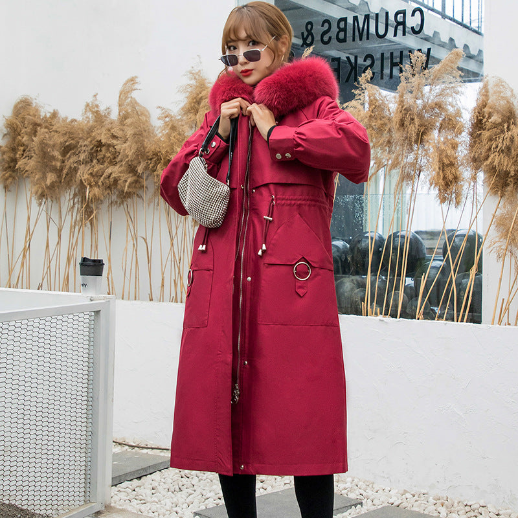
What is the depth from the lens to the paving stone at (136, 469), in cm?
292.4
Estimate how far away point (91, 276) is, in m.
2.289
